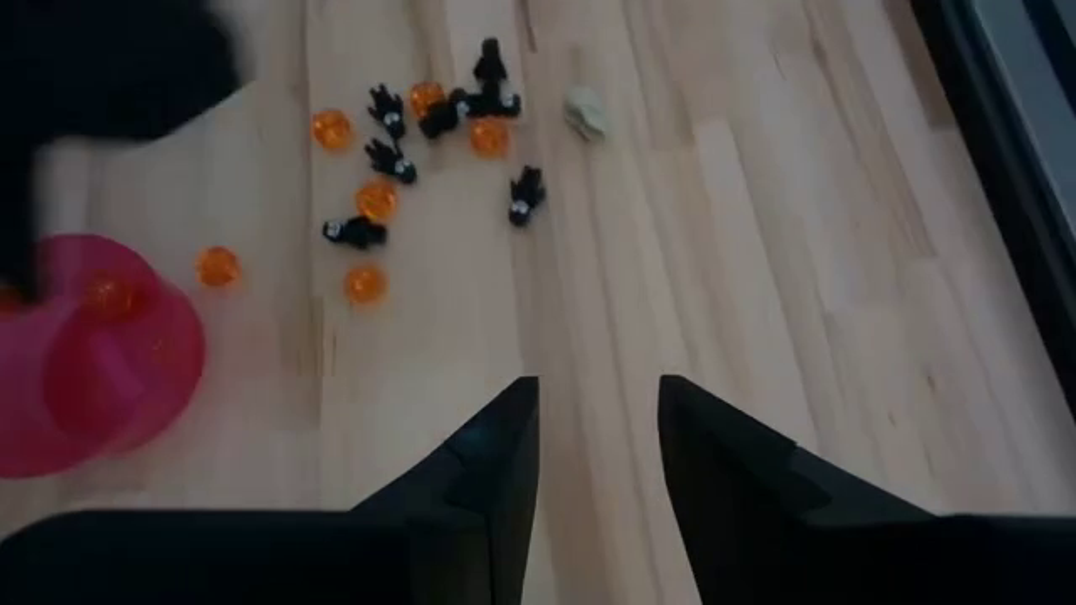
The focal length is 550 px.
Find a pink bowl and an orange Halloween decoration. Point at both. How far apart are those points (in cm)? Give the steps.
Pink bowl: pixel (98, 372), depth ≈ 30.1 cm
Orange Halloween decoration: pixel (375, 199), depth ≈ 32.0 cm
Offset across the image ≈ 17.8 cm
Depth offset = 32.0 - 30.1 = 1.9 cm
Straight-line distance = √(offset across the image² + depth offset²) = √(17.8² + 1.9²) = 17.9 cm
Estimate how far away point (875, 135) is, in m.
0.329
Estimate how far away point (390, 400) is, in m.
0.295
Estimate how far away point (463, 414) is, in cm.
29.2
